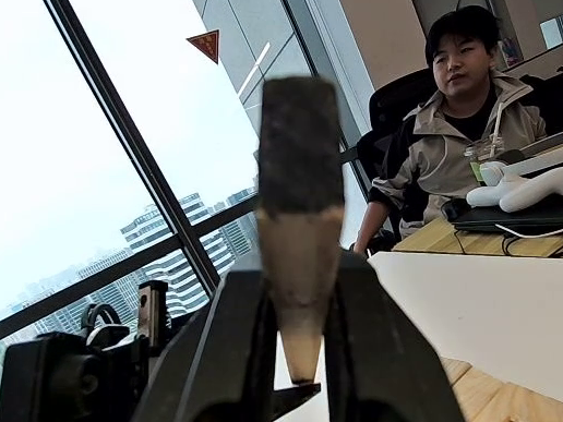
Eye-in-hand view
Along the viewing direction, how far away is the spot at pixel (525, 189)?
A: 10 in
B: 22 in

B

Quick one: depth of the spot at pixel (535, 234)?
A: 20 in
B: 43 in

A

The spot at pixel (502, 364) and the spot at pixel (498, 293): distance?
A: 3 in
B: 5 in
C: 14 in
D: 8 in

B

How far does the spot at pixel (120, 127) lie from the point of view of this shot?
A: 123 in
B: 58 in

B

Determine whether the spot at pixel (502, 364) is positioned at a distance of less than 19 in from the camera.
A: Yes
B: No

A

Depth reading at the spot at pixel (535, 270)?
A: 9 in
B: 17 in

B

Checking: how far is the spot at pixel (498, 293) from my camera right now?
A: 16 in
B: 35 in

A

Could you work out the distance between the spot at pixel (397, 314) and the spot at pixel (535, 270)?
A: 19 in
B: 41 in

A

